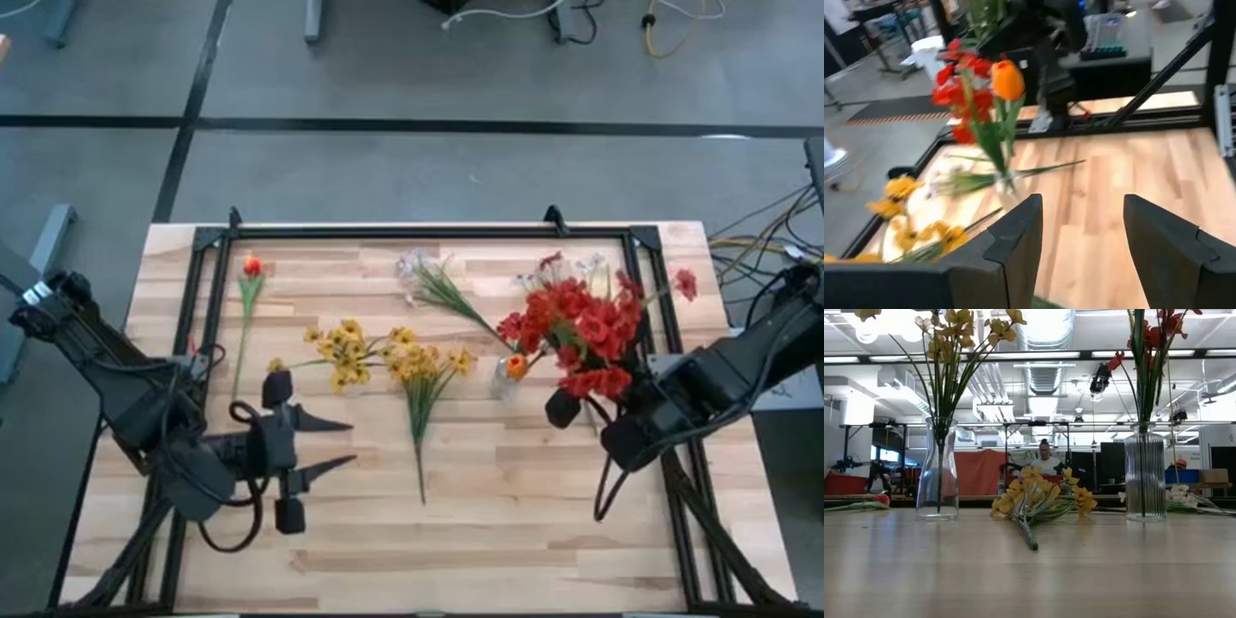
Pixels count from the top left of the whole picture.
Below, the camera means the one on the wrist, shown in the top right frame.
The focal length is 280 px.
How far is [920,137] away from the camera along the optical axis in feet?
8.963

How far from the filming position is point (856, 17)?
3.808m

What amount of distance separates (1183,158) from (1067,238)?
0.988 ft

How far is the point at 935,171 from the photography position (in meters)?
0.747

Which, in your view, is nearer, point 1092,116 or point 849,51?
point 1092,116

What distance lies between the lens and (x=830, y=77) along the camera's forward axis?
15.157ft

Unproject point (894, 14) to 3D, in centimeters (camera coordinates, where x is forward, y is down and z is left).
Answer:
(400.0, -192.0, 184.6)

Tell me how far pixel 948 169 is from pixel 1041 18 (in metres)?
0.504

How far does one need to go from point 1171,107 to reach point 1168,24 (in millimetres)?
3545

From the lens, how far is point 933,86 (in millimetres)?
3698

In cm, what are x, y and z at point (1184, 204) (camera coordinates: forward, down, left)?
(47.0, 9.0, -27.7)

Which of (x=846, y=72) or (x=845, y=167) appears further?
(x=846, y=72)

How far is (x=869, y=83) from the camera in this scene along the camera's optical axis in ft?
14.431

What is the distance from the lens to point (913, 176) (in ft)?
2.403

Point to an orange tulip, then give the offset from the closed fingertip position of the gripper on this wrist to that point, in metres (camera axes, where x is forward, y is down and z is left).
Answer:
(1007,81), offset (0.208, -0.101, 0.046)

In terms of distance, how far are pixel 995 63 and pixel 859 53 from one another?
18.341ft

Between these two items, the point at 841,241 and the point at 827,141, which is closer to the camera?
the point at 841,241

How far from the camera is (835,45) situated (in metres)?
4.599
